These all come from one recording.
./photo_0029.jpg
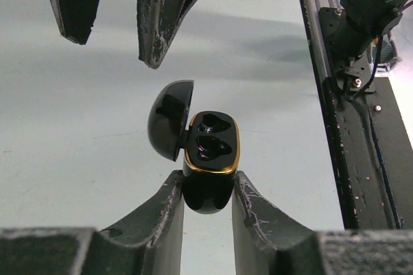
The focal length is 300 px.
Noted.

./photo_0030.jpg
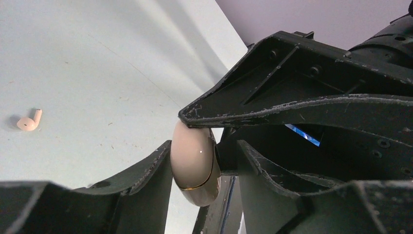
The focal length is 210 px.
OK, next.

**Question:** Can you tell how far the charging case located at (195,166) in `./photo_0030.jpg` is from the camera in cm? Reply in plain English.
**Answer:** The depth is 10.7 centimetres.

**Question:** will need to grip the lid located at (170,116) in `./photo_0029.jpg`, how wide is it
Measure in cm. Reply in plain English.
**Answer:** Roughly 1.5 centimetres.

